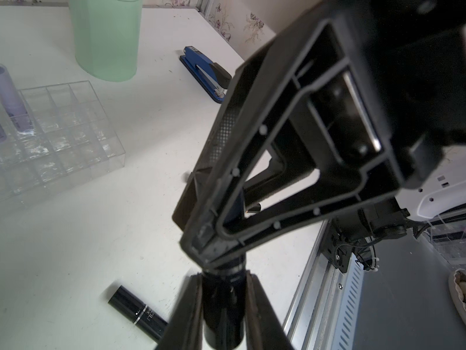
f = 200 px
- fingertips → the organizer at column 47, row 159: 0.304 m.
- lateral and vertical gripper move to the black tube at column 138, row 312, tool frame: Left by 0.099 m; down by 0.146 m.
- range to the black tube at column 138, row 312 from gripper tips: 0.189 m.
